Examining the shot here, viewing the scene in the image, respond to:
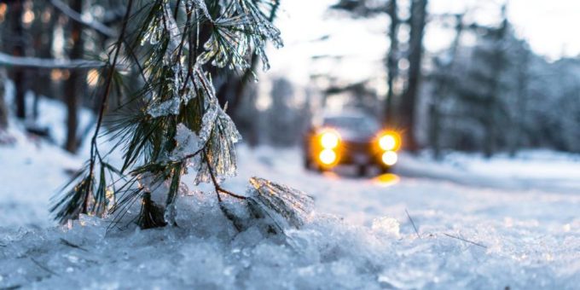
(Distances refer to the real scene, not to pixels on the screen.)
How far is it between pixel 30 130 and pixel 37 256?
11.7 metres

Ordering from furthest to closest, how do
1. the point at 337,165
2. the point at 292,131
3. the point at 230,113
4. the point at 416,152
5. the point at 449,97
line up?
the point at 292,131
the point at 449,97
the point at 416,152
the point at 337,165
the point at 230,113

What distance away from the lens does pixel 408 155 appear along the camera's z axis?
51.1ft

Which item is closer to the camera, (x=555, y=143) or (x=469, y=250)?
(x=469, y=250)

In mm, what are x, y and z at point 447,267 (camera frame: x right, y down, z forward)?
(426, 331, 1233)

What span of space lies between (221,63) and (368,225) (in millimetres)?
1365

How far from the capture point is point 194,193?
69.6 inches

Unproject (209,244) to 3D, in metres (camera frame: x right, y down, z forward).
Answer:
(-0.24, 0.30, 1.38)

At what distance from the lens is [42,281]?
1201mm

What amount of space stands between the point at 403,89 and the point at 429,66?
5018 millimetres

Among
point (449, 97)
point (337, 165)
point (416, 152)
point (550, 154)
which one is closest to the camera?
point (337, 165)

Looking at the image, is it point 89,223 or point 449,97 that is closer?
point 89,223

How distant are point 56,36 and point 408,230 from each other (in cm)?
2180

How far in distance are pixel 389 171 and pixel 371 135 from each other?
862mm

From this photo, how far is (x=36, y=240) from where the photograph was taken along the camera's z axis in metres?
1.57

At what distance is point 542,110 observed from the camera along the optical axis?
39844 millimetres

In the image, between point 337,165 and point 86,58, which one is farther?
point 337,165

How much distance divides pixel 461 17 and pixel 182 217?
18.4 meters

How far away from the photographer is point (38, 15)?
11867mm

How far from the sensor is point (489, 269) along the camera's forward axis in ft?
4.02

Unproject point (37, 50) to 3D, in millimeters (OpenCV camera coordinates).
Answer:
(-7257, -2714, 13133)

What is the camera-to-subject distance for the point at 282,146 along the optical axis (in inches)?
2660

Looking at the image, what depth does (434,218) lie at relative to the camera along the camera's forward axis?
2.71 meters
